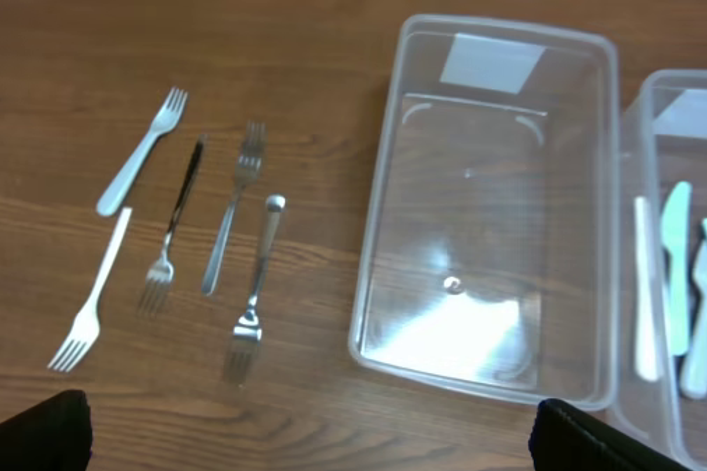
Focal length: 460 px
Operator: How long is the white label located at (491, 63), as best you can tell in inches? Just the number.
Robot: 3.1
